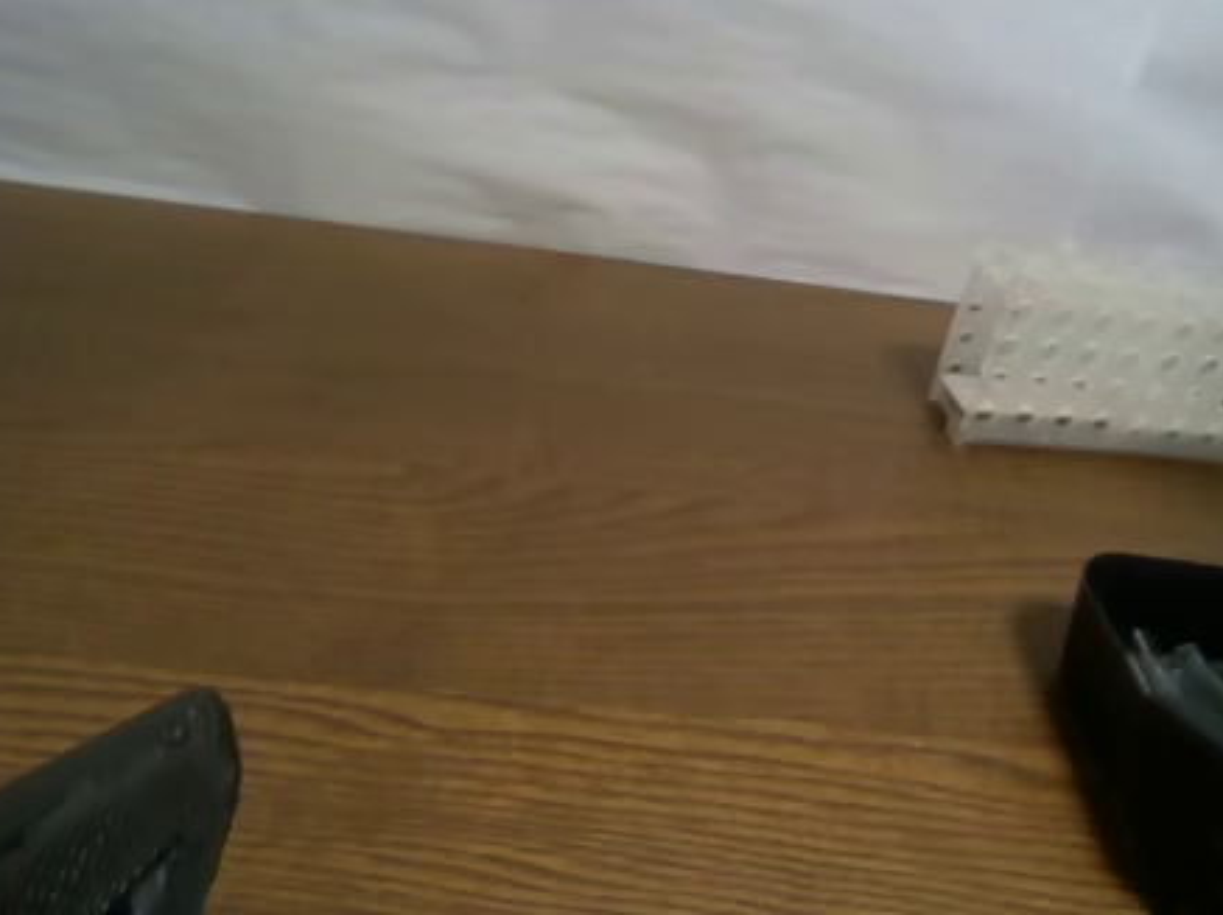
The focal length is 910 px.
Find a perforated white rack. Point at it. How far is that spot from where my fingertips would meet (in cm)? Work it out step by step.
Where the fingertips would meet: at (674, 749), depth ≈ 9.6 cm
Perforated white rack: at (1123, 359), depth ≈ 46.2 cm
Forward = object depth − fingertip depth = 46.2 − 9.6 = 36.6 cm
Right of the fingertips ≈ 23.1 cm
Down from the fingertips ≈ -6.4 cm
Distance = √(forward² + right² + down²) = √(36.6² + 23.1² + (-6.4)²) = 43.8 cm
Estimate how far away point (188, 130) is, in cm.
59.6
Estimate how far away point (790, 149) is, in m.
0.593
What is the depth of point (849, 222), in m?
0.616
